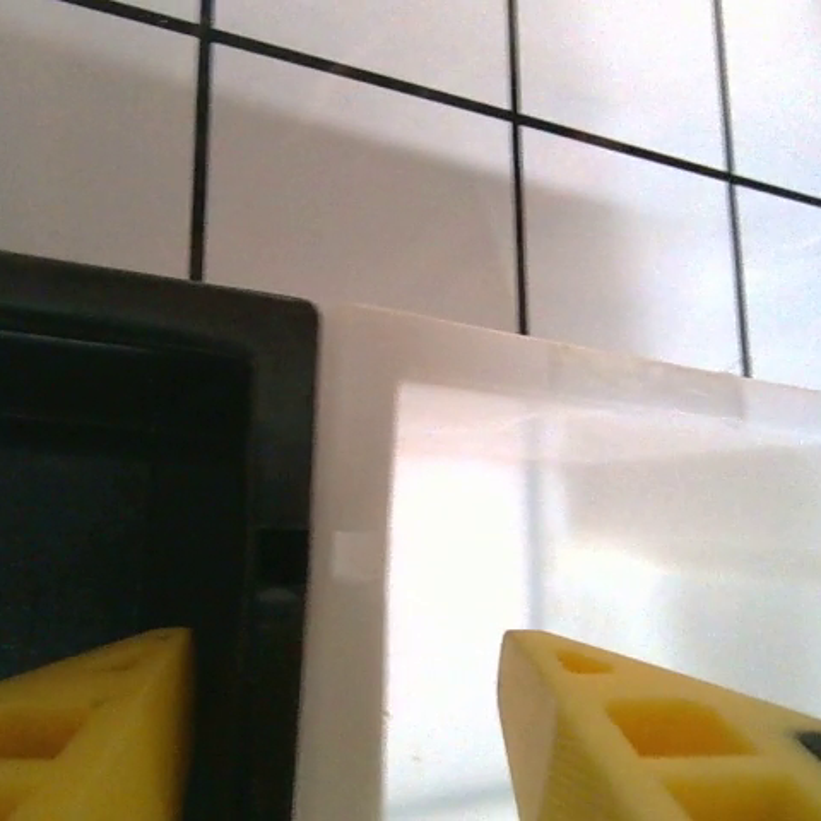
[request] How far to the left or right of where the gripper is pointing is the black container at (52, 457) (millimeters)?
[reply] left by 63 mm
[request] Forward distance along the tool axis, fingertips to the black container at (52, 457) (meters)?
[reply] around 0.057 m
